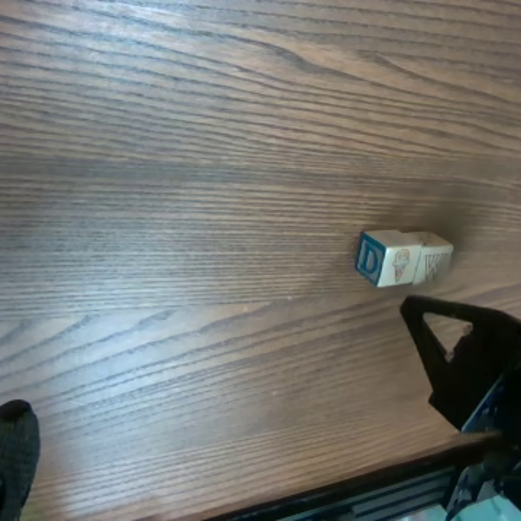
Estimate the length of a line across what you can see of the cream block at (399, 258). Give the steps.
Actual size ≈ 6.9 cm
Endpoints: (355, 258), (450, 258)
Apparent size = 450 - 355 = 95 px
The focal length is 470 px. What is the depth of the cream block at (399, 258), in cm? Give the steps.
Depth = focal length × actual size / apparent size = 470 × 6.9 / 95 = 34.1 cm
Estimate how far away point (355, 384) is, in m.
0.397
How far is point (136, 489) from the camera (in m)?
0.343
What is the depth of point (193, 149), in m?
0.255
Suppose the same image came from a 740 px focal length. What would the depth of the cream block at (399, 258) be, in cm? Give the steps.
Depth = focal length × actual size / apparent size = 740 × 6.9 / 95 = 53.7 cm
